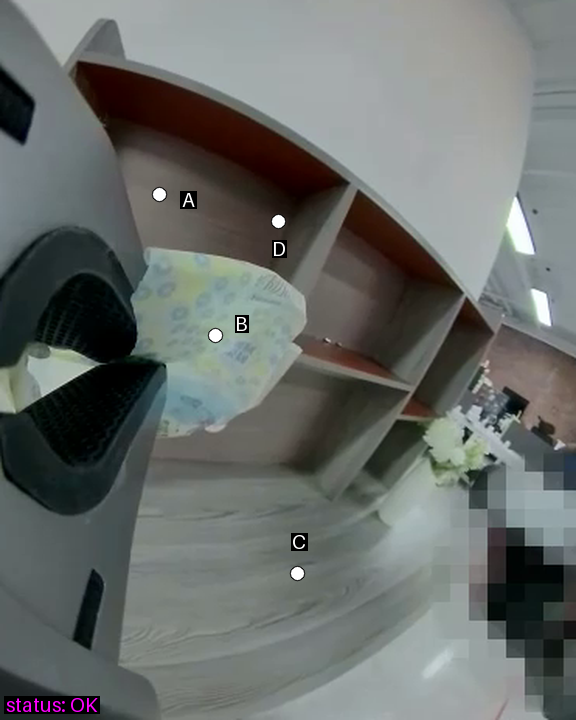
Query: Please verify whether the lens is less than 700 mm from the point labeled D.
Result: Yes.
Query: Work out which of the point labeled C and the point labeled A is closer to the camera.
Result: Should be the point labeled A.
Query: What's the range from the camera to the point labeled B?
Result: I'd say 102 mm.
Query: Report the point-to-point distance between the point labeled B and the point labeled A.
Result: About 292 mm apart.
